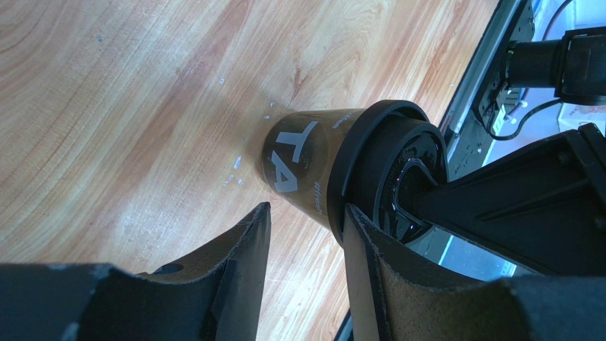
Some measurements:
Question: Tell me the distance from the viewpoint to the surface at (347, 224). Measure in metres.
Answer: 0.125 meters.

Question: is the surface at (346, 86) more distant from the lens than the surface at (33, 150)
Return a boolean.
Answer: True

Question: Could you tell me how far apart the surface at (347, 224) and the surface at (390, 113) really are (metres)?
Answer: 0.068 meters.

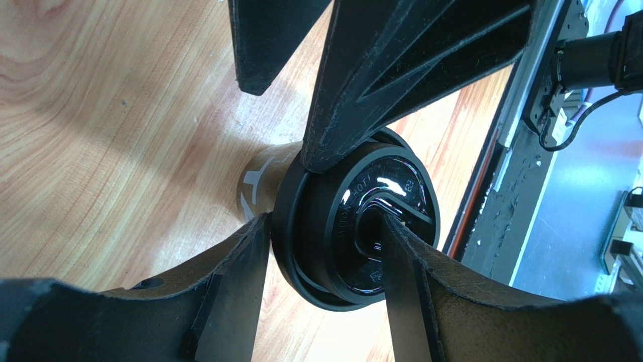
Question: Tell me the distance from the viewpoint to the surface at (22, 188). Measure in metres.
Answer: 0.155 meters.

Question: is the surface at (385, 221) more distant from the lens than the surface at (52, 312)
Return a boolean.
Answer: True

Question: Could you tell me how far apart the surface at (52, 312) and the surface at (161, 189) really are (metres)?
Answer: 0.168 meters.

